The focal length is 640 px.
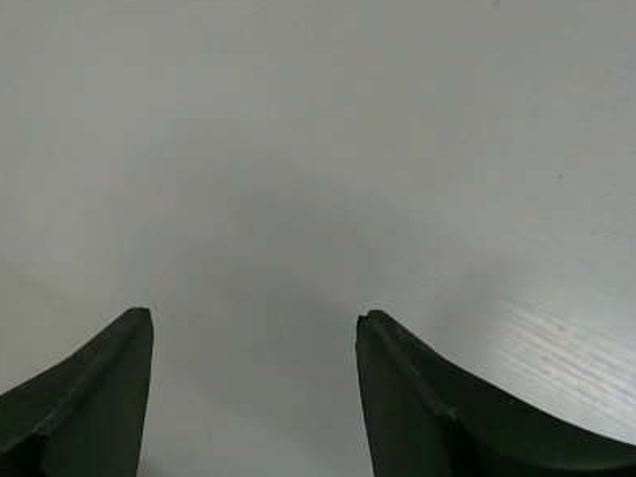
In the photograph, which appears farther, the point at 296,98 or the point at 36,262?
the point at 36,262

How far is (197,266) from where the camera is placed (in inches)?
14.75

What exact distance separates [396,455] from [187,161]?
299 mm

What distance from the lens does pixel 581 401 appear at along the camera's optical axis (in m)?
0.321

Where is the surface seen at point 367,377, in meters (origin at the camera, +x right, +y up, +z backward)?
(0.010, -0.030, -0.139)

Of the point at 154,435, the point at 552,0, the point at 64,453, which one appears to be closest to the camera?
the point at 64,453

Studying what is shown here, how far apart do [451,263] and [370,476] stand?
0.120 m

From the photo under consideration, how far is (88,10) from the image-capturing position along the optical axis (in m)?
0.413

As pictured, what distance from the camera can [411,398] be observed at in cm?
9.8

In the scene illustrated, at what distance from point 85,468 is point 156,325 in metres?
0.295

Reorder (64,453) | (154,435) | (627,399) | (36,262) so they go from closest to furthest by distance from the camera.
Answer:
(64,453) < (627,399) < (154,435) < (36,262)

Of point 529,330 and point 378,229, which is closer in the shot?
point 529,330

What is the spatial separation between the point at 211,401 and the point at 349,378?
8.1 cm

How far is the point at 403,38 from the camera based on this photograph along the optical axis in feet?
1.185

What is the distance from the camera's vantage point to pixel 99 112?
1.318 ft

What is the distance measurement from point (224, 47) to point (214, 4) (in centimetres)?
3.1

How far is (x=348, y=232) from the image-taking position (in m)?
0.356

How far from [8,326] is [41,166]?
107mm

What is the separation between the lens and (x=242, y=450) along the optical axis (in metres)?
0.357

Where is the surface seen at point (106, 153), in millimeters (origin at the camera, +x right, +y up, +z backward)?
(-135, 54, -397)

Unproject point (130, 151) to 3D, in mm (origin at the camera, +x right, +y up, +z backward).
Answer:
(-118, 55, -393)

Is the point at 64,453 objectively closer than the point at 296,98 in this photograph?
Yes

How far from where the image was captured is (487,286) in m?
0.337
